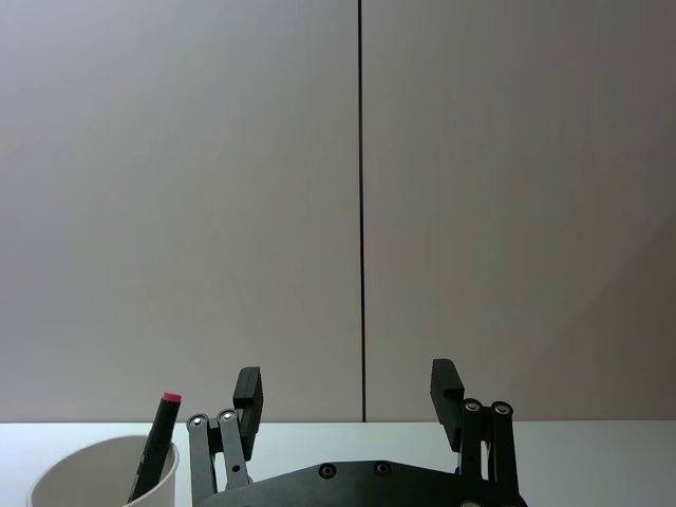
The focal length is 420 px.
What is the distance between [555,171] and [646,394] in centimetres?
30.3

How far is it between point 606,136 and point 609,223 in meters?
0.10

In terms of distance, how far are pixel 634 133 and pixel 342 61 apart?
336 millimetres

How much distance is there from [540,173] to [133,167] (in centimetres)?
47.7

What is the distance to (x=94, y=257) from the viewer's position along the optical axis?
51.4cm

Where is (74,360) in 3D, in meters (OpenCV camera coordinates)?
(-0.339, 0.139, 0.536)

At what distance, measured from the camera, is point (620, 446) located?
18.78 inches

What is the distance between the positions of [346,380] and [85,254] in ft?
1.19

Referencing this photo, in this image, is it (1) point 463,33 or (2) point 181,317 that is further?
(2) point 181,317

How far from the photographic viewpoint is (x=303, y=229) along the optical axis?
0.50 metres

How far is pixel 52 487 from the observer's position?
0.921 ft

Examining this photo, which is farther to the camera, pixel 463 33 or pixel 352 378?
pixel 352 378

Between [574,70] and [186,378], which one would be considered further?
[186,378]

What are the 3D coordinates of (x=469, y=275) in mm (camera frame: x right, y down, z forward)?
(161, 25, 498)

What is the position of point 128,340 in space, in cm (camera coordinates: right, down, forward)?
(-26.5, 11.1, 53.0)

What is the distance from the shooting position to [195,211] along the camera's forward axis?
50.1 cm

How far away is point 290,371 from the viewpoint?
0.53 m

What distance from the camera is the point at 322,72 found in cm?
47.1

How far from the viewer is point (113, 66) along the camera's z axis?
0.48m

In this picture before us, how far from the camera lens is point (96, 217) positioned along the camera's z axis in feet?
1.66

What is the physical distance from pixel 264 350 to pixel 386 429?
18.2 centimetres
